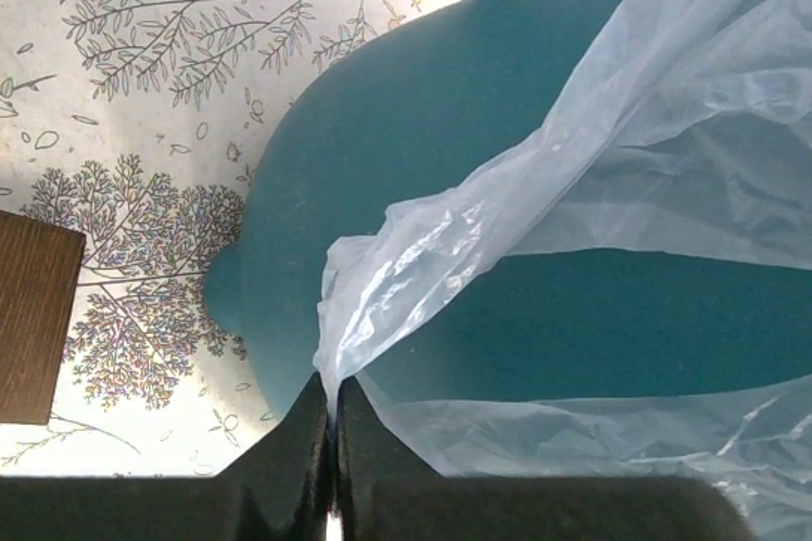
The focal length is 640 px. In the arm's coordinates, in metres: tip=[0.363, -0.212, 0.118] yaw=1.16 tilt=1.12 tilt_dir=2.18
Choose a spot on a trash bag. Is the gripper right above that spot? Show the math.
Trash bag: at (751, 137)
Going straight down, the gripper lands at: (114, 351)
Offset right in the image: about 0.029 m
Offset up in the image: about 0.049 m
Image right, in the arm's axes = (cos(yaw), sin(yaw)) = (cos(1.16), sin(1.16)) = (0.399, 0.917)
Image up, in the arm's axes = (-sin(yaw), cos(yaw)) = (-0.917, 0.399)
Move = offset right * image right + offset up * image up = 0.029 * (0.399, 0.917) + 0.049 * (-0.917, 0.399) = (-0.033, 0.046) m
New position = tip + move = (0.363, -0.212) + (-0.033, 0.046) = (0.330, -0.166) m
Length of the move = sqrt((-0.033)^2 + 0.046^2) = 0.057 m
Lined up (within 0.02 m)? 0.057 >= 0.02, so no
